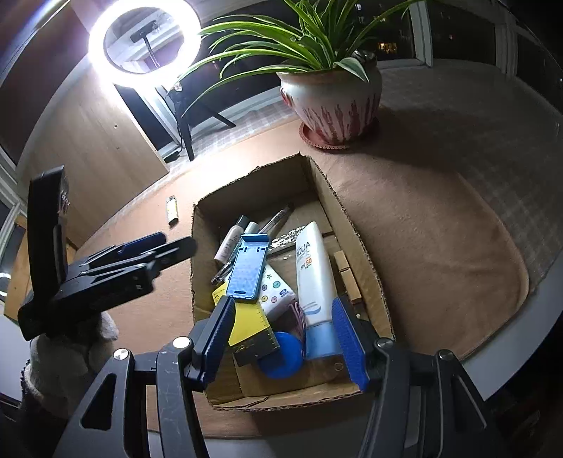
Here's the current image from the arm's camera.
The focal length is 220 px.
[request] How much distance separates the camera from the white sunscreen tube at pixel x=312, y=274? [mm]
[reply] 198
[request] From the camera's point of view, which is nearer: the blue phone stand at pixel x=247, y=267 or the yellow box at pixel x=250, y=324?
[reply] yellow box
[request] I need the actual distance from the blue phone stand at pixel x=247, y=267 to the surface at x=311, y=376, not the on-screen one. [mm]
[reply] 134
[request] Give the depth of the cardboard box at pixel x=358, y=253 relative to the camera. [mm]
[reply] 187
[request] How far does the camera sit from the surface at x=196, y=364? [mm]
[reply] 68
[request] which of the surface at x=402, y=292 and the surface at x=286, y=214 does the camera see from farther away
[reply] surface at x=286, y=214
